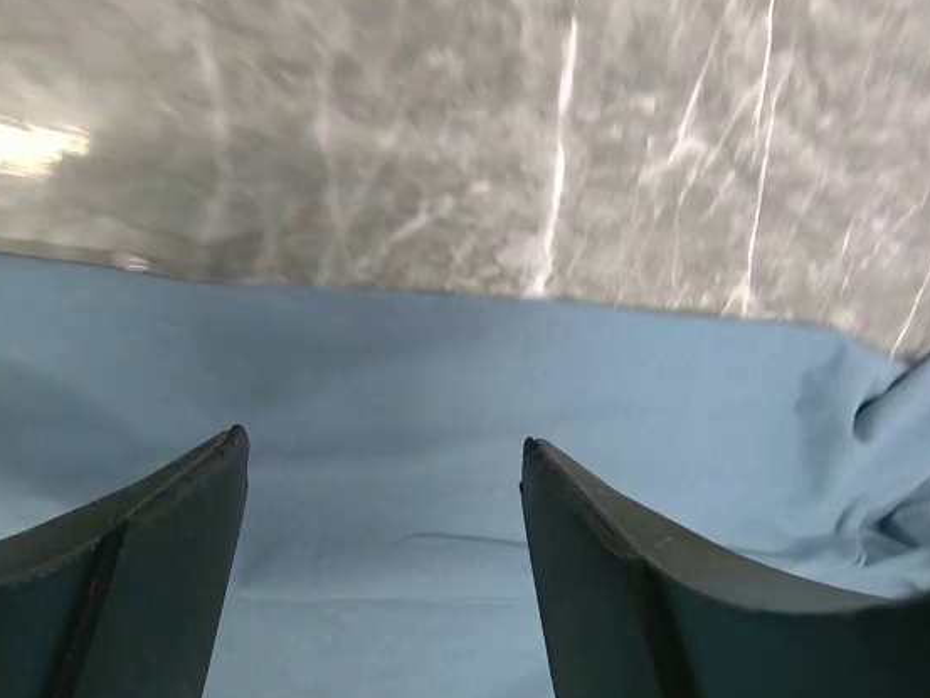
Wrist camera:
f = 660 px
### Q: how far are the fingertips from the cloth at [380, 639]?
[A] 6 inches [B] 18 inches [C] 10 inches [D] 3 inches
A

